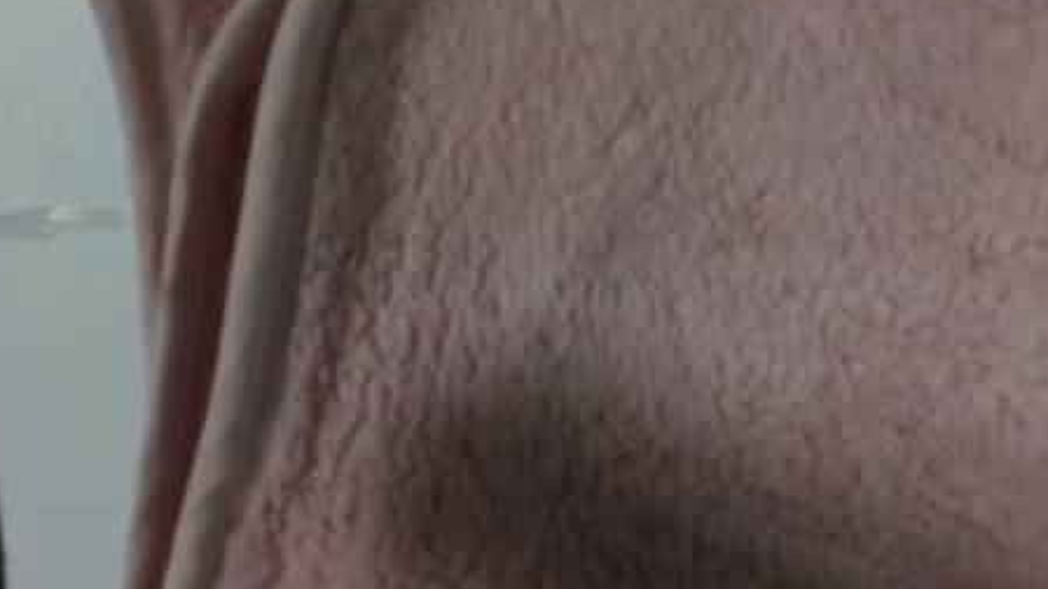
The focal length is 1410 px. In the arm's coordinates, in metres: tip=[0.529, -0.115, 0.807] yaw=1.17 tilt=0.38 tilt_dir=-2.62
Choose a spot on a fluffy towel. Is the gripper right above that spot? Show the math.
Fluffy towel: at (733, 181)
Where the gripper would land: (644, 330)
Offset right in the image ≈ 0.009 m
Offset up in the image ≈ 0.017 m
Image right, in the arm's axes = (cos(yaw), sin(yaw)) = (cos(1.17), sin(1.17)) = (0.390, 0.921)
Image up, in the arm's axes = (-sin(yaw), cos(yaw)) = (-0.921, 0.390)
Move = offset right × image right + offset up × image up = 0.009 × (0.390, 0.921) + 0.017 × (-0.921, 0.390) = (-0.012, 0.015) m
Goal = tip + move = (0.529, -0.115) + (-0.012, 0.015) = (0.517, -0.100) m
Distance to move = √((-0.012)² + 0.015²) = 0.019 m
Lined up (within 0.02 m)? 0.019 < 0.02, so yes
